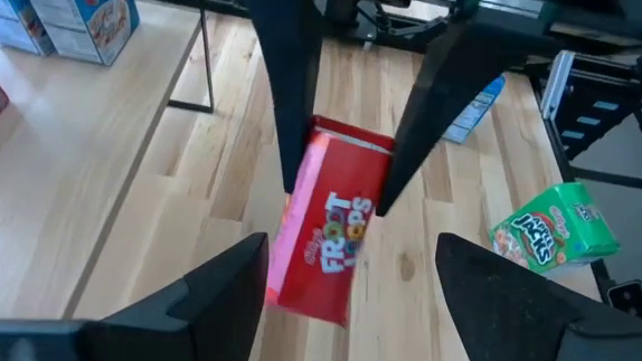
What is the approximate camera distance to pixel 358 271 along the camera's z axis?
40.9 centimetres

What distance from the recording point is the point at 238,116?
1.649 ft

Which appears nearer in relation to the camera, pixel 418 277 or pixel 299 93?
pixel 299 93

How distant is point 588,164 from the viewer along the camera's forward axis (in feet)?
6.143

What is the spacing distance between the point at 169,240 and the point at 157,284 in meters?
0.048

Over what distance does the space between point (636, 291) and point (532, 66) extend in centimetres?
42.5

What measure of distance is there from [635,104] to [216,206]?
32.05 inches

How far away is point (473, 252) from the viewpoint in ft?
0.296

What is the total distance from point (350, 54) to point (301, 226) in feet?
1.795

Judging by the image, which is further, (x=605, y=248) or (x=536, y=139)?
(x=536, y=139)

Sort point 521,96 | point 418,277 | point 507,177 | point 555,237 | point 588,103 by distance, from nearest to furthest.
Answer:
point 555,237, point 418,277, point 507,177, point 521,96, point 588,103

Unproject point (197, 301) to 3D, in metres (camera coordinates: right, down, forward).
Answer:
(-0.022, 0.022, 0.064)

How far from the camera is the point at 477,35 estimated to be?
10.0 cm

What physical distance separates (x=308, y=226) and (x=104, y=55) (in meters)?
0.283

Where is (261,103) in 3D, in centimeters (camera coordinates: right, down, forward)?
(-8.6, -11.1, 52.3)

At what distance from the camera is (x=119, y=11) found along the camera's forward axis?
0.316m

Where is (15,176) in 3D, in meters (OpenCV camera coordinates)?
(-0.211, -0.003, 0.249)

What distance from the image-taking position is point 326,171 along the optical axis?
4.95 inches

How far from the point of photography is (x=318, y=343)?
361 millimetres

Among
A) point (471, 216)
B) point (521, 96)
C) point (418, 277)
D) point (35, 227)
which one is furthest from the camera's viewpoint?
point (521, 96)

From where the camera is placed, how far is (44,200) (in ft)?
0.799

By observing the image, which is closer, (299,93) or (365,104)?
(299,93)

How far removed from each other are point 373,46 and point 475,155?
26.4 centimetres
